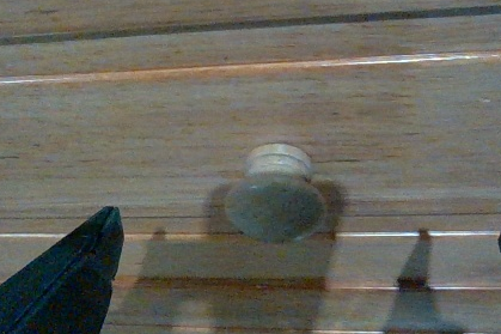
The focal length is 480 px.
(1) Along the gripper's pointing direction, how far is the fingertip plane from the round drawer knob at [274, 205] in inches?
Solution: 0.4 inches
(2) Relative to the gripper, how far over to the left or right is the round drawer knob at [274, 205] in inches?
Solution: 0.3 inches left
